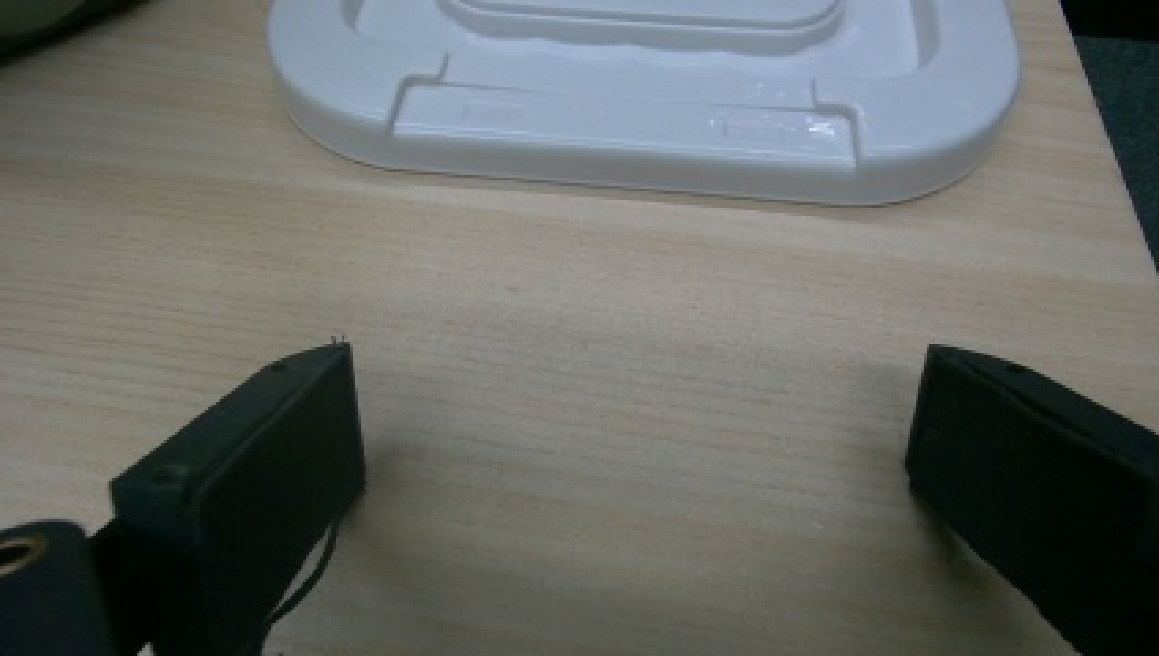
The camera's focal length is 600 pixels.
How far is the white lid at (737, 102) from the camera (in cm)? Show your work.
Real span ≈ 15.2 cm
Endpoints: (288, 102), (1010, 102)
Span in the image = 1010 − 288 = 722 px
Distance = focal length × real span / span in the image = 600 × 15.2 / 722 = 12.6 cm
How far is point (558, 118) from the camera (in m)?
0.123
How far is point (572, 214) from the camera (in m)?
0.124
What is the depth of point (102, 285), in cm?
11.7
